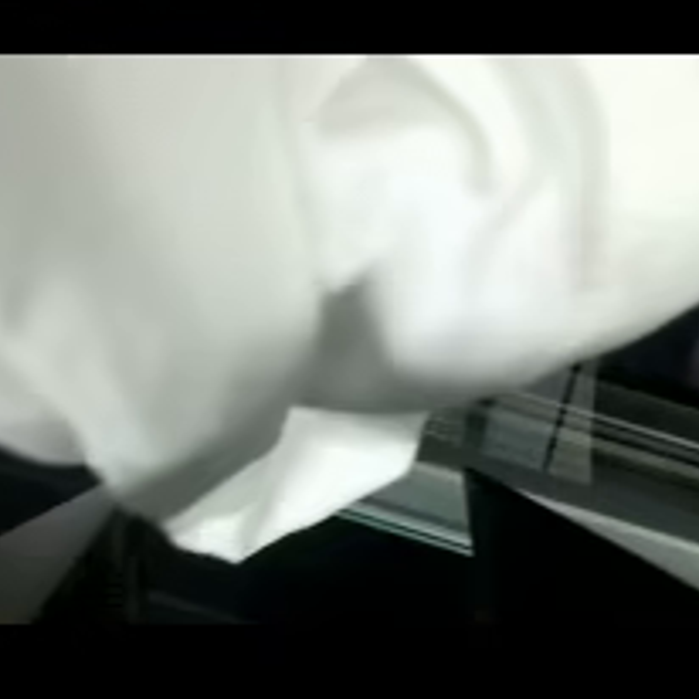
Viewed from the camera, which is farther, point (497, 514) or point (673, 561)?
point (673, 561)

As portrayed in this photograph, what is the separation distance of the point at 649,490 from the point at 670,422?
2.5 cm

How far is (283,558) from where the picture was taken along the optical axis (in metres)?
0.22

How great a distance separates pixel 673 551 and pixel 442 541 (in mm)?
58

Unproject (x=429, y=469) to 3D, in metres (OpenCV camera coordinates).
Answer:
(0.020, 0.030, 0.198)

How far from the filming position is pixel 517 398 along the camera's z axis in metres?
0.17

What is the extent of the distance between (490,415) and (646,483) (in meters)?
0.04

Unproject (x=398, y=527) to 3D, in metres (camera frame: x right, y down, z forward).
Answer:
(0.014, 0.050, 0.217)

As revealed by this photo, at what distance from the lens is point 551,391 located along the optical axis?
170mm

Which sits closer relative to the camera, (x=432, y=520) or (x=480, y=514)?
(x=480, y=514)

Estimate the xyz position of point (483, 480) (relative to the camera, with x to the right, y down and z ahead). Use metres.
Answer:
(0.027, 0.026, 0.159)

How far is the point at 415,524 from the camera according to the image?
0.708ft

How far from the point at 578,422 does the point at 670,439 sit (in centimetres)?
1.9

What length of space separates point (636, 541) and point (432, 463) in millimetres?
56

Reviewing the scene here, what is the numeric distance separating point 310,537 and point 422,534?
31mm

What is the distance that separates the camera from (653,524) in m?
0.20

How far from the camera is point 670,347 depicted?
0.15m

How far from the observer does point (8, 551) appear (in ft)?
0.37

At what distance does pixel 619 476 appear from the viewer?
0.18m

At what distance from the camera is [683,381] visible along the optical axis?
15.9 cm
